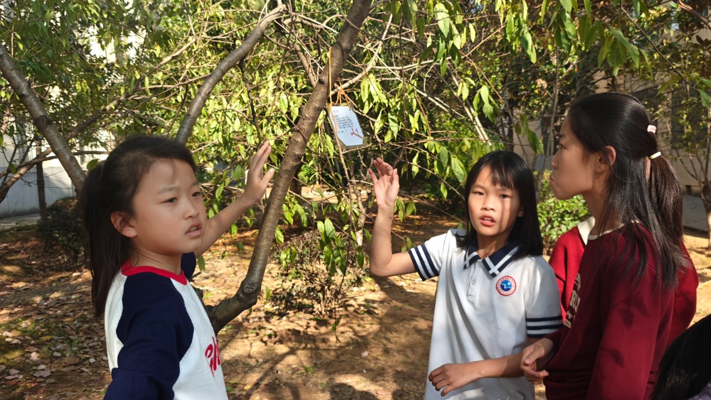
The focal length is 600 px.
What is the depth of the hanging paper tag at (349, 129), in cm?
222.7
